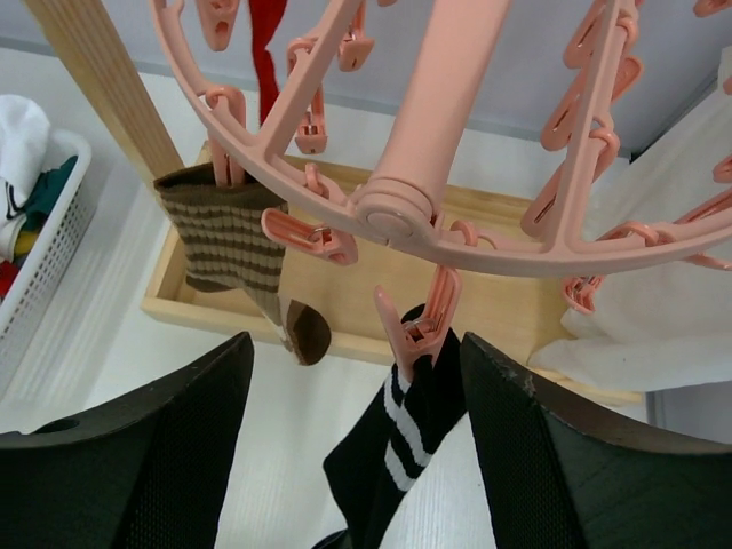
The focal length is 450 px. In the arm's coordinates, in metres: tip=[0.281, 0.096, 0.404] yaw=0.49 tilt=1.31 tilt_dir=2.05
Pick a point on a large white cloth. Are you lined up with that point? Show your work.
Large white cloth: pixel (657, 334)
Spot straight below the gripper: (339, 442)
Offset right in the picture ≈ 0.280 m
Offset up in the picture ≈ 0.079 m
Picture right, in the arm's axes = (cos(yaw), sin(yaw)) = (cos(0.49), sin(0.49)) = (0.882, 0.471)
Picture up, in the arm's axes = (-sin(yaw), cos(yaw)) = (-0.471, 0.882)
Move = offset right * picture right + offset up * picture up = 0.280 * (0.882, 0.471) + 0.079 * (-0.471, 0.882) = (0.210, 0.202) m
Goal = tip + move = (0.281, 0.096) + (0.210, 0.202) = (0.491, 0.298) m
Length of the move = sqrt(0.210^2 + 0.202^2) = 0.291 m
Lined up (within 0.02 m)? 0.291 >= 0.02, so no
